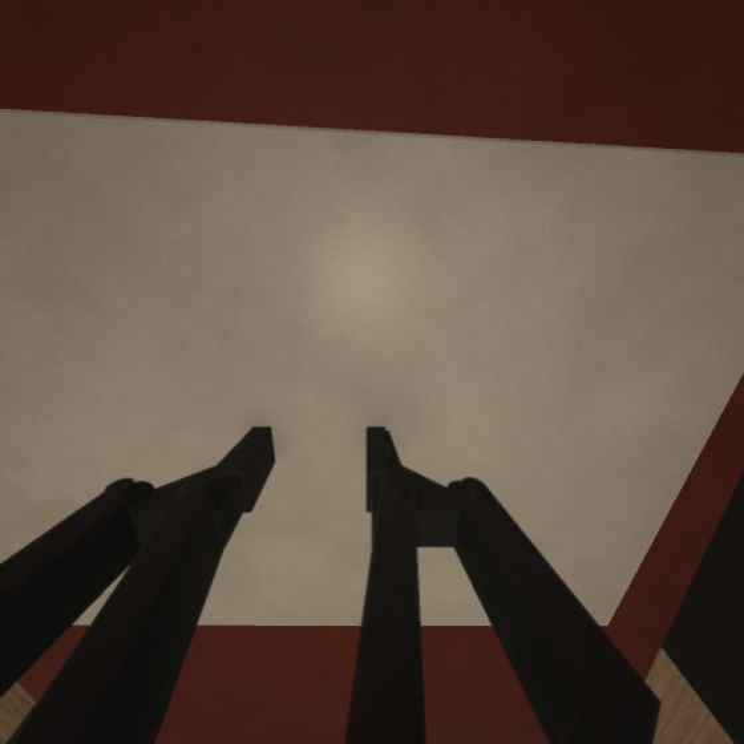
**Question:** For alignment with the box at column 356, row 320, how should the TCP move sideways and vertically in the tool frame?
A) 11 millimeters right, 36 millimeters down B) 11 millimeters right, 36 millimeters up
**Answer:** B) 11 millimeters right, 36 millimeters up

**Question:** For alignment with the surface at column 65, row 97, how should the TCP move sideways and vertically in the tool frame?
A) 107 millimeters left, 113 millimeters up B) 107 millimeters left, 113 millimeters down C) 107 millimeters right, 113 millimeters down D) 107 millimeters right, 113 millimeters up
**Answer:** A) 107 millimeters left, 113 millimeters up

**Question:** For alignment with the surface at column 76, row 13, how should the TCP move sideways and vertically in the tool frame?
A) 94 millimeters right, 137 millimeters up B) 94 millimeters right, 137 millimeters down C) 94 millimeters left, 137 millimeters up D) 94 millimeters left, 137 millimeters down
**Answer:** C) 94 millimeters left, 137 millimeters up

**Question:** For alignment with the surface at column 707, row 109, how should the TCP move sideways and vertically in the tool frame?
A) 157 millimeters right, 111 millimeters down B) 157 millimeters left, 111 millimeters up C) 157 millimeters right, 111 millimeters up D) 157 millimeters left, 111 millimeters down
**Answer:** C) 157 millimeters right, 111 millimeters up

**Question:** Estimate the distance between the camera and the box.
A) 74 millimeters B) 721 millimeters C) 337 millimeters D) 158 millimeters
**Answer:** A) 74 millimeters

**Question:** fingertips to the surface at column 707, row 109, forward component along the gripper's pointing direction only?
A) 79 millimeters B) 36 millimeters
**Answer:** A) 79 millimeters

